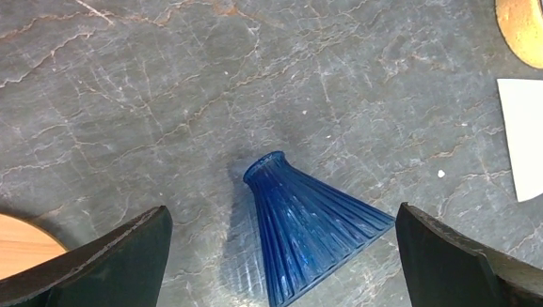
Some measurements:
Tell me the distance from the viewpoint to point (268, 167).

252 millimeters

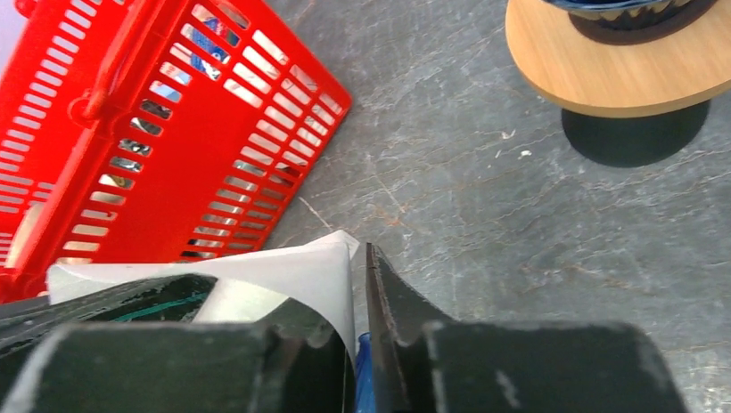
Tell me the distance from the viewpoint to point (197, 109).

308 millimeters

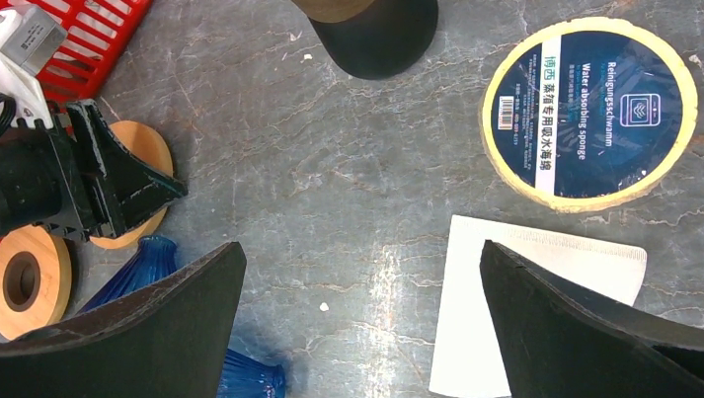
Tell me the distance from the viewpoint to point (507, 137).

243 millimeters

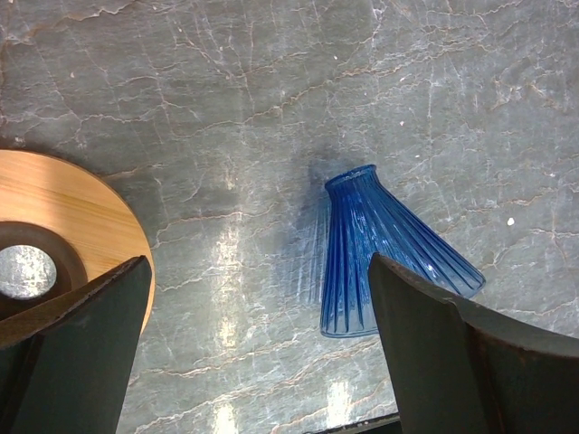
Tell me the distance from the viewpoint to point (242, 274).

232 millimeters

